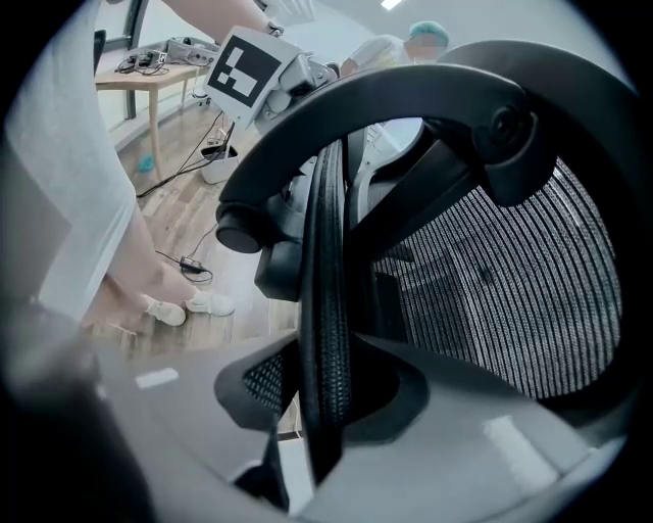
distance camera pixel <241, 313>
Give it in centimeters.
84.6 cm, roughly.
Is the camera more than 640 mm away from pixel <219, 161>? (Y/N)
Y
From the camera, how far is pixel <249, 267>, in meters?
About 0.985 m from the camera.
